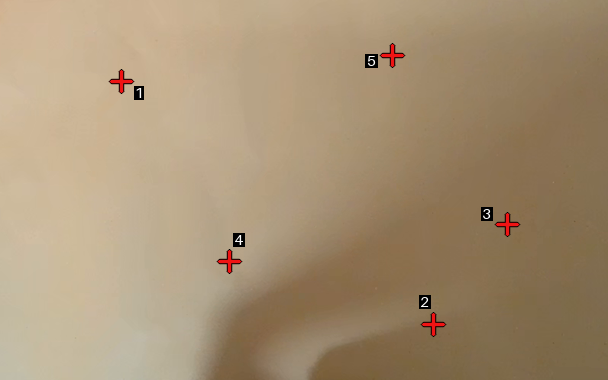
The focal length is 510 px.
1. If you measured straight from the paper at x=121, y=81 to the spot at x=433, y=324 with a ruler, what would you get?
About 78 millimeters, straight-line.
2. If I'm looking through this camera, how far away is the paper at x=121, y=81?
Roughly 110 millimeters from the viewpoint.
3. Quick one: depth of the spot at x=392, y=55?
Somewhere near 96 millimeters.
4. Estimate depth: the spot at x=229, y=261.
I'd estimate 106 millimeters.
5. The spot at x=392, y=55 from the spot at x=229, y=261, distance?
Approximately 50 millimeters.
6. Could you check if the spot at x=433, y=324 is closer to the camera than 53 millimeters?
no
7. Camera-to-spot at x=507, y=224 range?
Looks like 93 millimeters.
